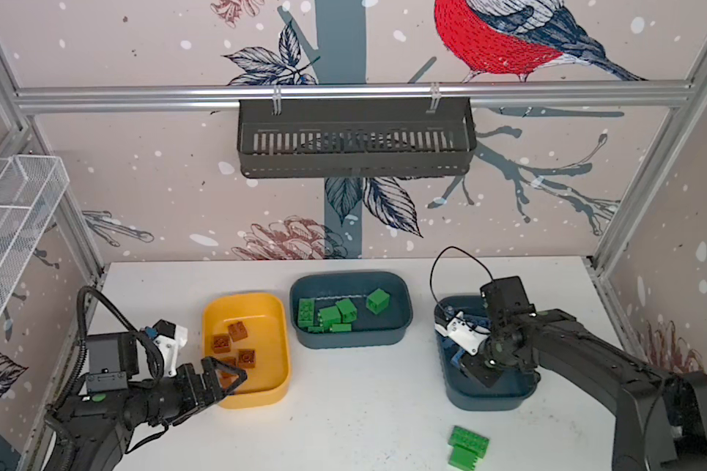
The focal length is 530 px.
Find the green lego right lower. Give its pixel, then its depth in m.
(461, 458), 0.926 m
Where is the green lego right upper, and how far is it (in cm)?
(467, 439), 94.2 cm
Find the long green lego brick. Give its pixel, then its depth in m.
(306, 305), 1.144 m
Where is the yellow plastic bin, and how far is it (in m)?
(249, 331), 1.109 m
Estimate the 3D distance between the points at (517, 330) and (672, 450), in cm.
25.4
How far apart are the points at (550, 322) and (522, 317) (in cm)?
3.7
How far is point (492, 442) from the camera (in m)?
0.956
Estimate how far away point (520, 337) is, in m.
0.727
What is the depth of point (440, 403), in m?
1.007
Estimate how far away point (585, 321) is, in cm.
114.7
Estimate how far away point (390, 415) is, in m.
0.990
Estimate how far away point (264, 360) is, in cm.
107.5
